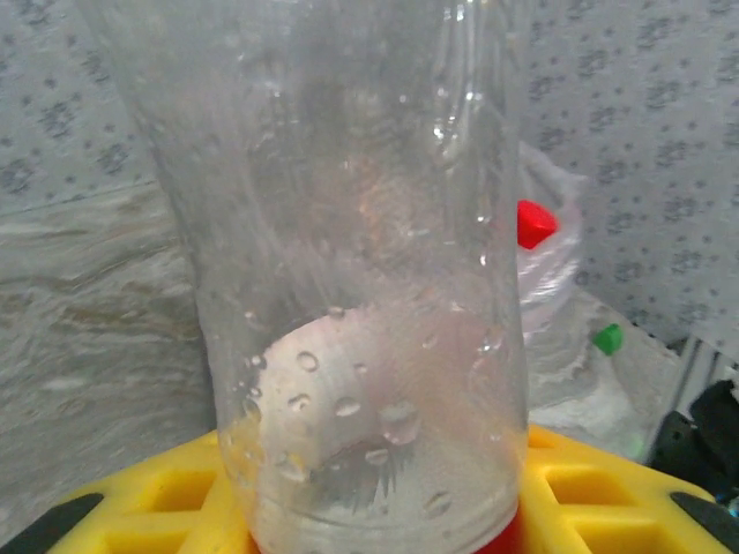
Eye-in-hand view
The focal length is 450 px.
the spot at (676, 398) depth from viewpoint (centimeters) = 62
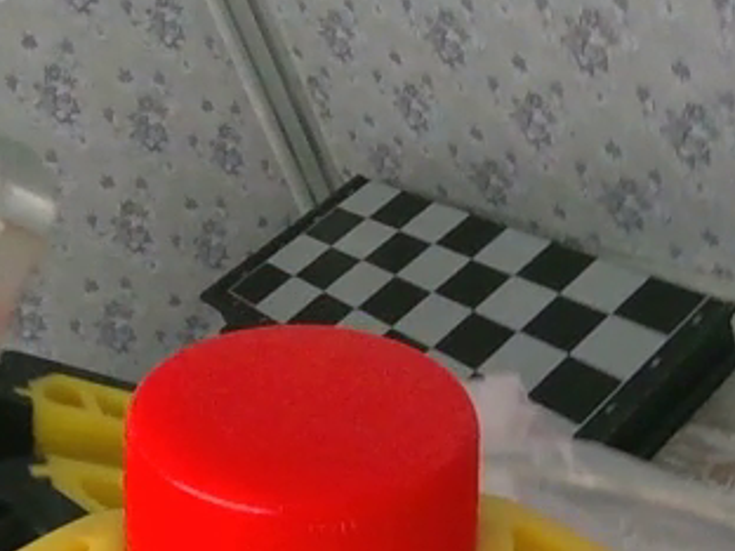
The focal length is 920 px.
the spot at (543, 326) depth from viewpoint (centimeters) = 59
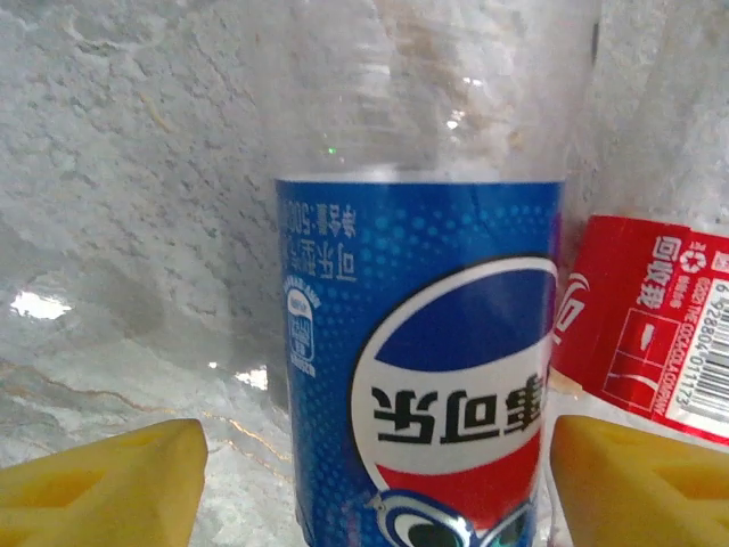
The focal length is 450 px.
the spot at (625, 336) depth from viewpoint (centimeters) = 11
